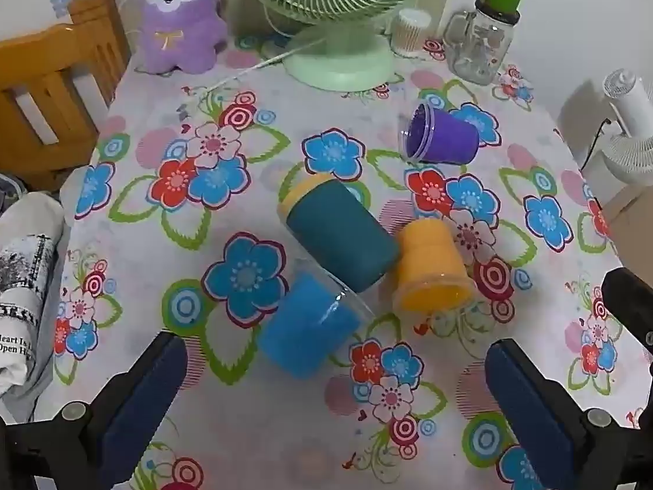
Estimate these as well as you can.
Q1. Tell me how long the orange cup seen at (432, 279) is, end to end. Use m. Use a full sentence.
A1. The physical length of the orange cup seen at (432, 279) comes to roughly 0.088m.

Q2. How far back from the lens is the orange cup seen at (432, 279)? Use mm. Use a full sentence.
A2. The orange cup seen at (432, 279) appears at a camera distance of 278mm.

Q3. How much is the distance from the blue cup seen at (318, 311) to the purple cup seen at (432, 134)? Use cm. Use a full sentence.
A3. The direct distance between the blue cup seen at (318, 311) and the purple cup seen at (432, 134) works out to 23.5cm.

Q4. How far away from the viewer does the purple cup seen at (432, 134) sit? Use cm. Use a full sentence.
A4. Seen from the camera, the purple cup seen at (432, 134) lies at a depth of 37.5cm.

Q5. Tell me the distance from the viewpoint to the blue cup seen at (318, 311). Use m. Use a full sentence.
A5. The distance from the camera to the blue cup seen at (318, 311) is 0.260m.

